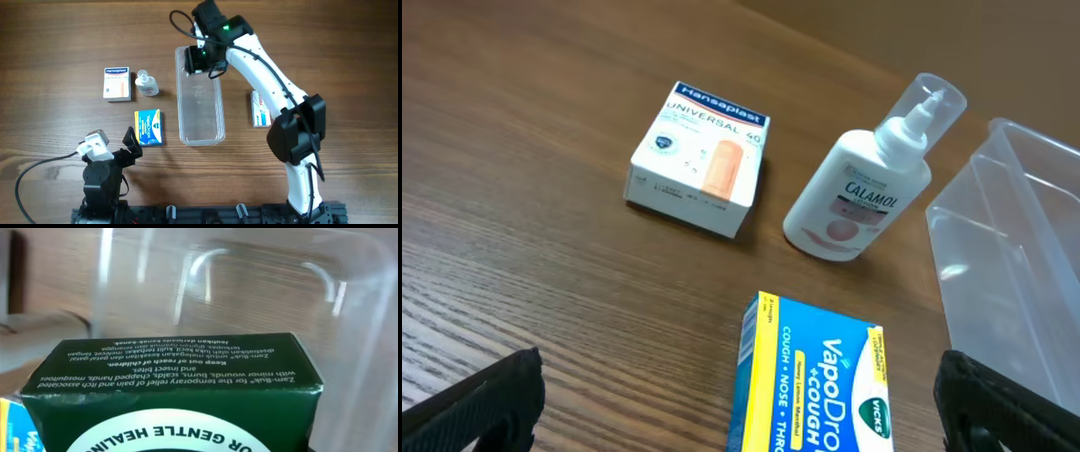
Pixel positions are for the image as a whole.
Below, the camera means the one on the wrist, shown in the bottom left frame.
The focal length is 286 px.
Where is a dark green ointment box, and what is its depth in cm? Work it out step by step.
Location: (173, 407)
Opposite edges: (31, 416), (313, 416)
Size in the image = 313 - 31 = 282 px
Physical size ≈ 6.2 cm
Distance = focal length × physical size / size in the image = 286 × 6.2 / 282 = 6.3 cm
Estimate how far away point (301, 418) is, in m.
0.061
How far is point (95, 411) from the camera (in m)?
0.062
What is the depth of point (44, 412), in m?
0.062
